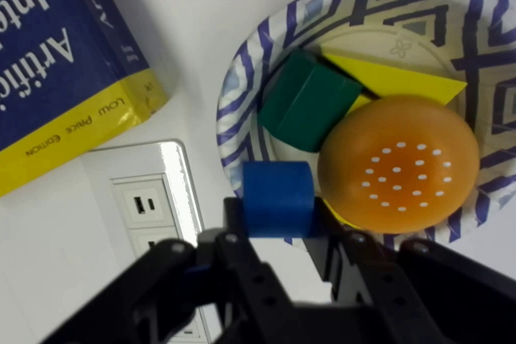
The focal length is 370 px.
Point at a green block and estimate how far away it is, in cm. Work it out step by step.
Pixel: (314, 94)
Edges: (284, 142), (328, 68)
Size in pixels = √((328 − 284)² + (142 − 68)²) = 86 px
Real size ≈ 4.0 cm
Distance = focal length × real size ÷ size in pixels = 370 × 4.0 ÷ 86 = 17.2 cm
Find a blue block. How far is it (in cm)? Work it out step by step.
Pixel: (278, 196)
Edges: (278, 162), (278, 237)
Size in pixels = 237 − 162 = 75 px
Real size ≈ 3.3 cm
Distance = focal length × real size ÷ size in pixels = 370 × 3.3 ÷ 75 = 16.3 cm
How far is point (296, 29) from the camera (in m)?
0.168
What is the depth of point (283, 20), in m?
0.161
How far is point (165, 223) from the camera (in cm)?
26.4
